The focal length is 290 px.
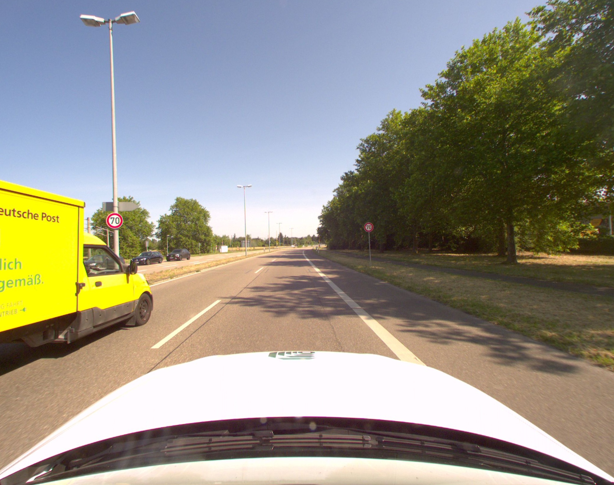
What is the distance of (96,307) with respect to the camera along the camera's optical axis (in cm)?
406

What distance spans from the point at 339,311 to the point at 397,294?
9.75 feet

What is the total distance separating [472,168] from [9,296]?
22.3 meters

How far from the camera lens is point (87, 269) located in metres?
4.39

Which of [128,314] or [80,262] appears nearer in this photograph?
[80,262]

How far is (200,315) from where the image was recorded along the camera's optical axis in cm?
621

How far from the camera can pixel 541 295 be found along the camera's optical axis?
8.16 metres

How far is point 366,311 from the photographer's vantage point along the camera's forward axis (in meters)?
6.68

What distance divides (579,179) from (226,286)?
23078 millimetres

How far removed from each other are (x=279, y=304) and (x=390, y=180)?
28.3 metres

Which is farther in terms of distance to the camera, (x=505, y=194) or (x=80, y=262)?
(x=505, y=194)

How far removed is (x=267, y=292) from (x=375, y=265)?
40.3 feet

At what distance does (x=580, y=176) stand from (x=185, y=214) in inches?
3040

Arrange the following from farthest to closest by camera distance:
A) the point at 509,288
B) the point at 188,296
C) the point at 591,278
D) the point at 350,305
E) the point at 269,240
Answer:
the point at 269,240, the point at 591,278, the point at 509,288, the point at 188,296, the point at 350,305

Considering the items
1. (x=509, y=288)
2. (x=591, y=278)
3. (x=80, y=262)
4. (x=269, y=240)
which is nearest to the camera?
(x=80, y=262)

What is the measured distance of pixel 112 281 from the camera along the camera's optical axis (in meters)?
4.55

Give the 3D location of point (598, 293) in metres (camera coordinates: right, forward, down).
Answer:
(8.66, 9.18, 1.49)

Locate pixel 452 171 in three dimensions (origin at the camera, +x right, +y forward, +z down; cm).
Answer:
(940, 1941, -456)

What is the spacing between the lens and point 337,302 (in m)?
7.59

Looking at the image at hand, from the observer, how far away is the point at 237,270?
17.6 metres

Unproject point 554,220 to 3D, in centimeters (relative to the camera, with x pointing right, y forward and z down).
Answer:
(1718, 2129, -151)

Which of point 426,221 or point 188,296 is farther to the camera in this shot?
point 426,221

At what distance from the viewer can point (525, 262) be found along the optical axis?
22.9m
